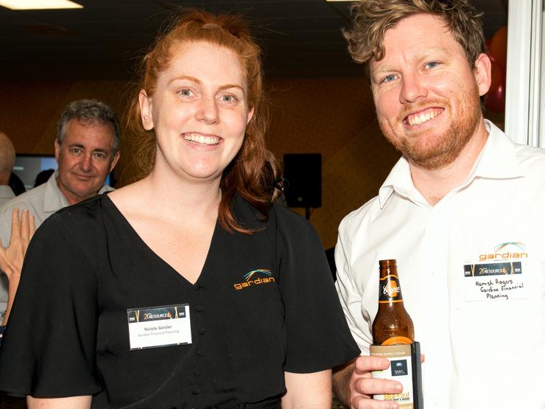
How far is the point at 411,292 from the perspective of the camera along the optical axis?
1.70 metres

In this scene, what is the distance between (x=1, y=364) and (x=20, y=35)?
7771 mm

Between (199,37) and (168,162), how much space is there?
0.26 m

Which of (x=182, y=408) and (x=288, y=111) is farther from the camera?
(x=288, y=111)

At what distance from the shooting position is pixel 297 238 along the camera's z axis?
5.43 feet

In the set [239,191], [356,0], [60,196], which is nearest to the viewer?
[239,191]

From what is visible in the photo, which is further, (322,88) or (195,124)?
(322,88)

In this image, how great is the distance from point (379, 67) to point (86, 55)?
862 cm

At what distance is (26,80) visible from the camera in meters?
12.4

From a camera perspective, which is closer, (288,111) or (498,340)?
(498,340)

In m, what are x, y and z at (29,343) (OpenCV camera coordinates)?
(-0.44, 0.25, 1.44)

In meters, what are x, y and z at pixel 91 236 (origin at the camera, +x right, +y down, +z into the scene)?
(-0.34, 0.06, 1.50)

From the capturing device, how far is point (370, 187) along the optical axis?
37.8ft

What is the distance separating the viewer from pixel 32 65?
10.8 meters

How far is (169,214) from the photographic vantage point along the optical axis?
161cm

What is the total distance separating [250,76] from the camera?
1672 mm

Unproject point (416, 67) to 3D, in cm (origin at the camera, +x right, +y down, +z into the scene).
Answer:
(32, -30, 169)

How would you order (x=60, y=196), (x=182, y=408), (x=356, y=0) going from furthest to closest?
(x=356, y=0) → (x=60, y=196) → (x=182, y=408)

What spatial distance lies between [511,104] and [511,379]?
874mm

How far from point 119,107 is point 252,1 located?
5463mm

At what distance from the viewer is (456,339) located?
161 centimetres

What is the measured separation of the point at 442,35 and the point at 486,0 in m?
5.05

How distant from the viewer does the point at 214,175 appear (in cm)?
159
